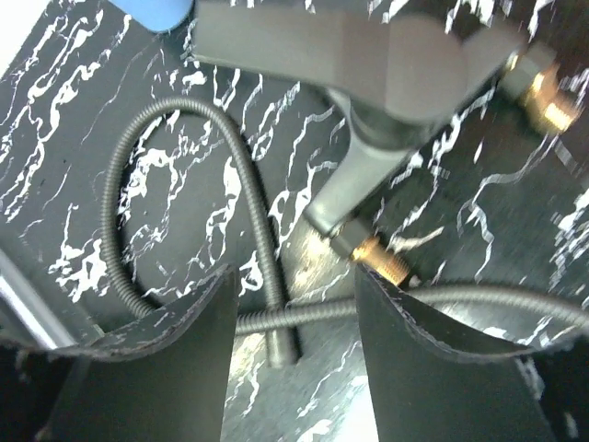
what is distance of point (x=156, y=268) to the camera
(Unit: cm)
Somewhere near 30.1 cm.
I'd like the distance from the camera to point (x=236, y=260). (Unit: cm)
That's 27.9 cm.
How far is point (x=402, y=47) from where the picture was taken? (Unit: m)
0.163 m, roughly.
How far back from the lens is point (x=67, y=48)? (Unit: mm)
Point (x=67, y=48) sits about 371 mm away.
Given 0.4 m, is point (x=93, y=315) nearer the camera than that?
Yes
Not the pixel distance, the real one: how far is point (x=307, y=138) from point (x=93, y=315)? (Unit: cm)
Somewhere around 24.1 cm.
